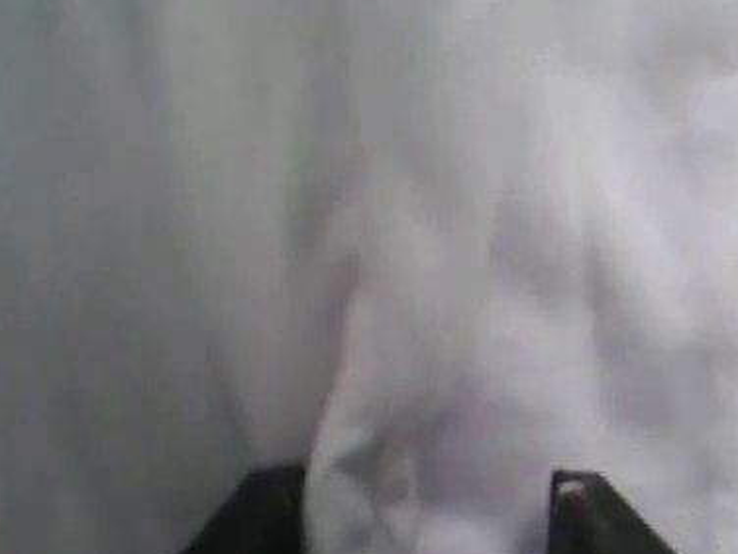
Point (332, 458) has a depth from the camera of 5 inches.
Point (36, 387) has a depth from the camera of 5 inches.
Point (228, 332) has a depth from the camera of 5 inches.
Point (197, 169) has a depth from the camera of 5 inches.
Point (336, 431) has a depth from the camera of 5 inches.
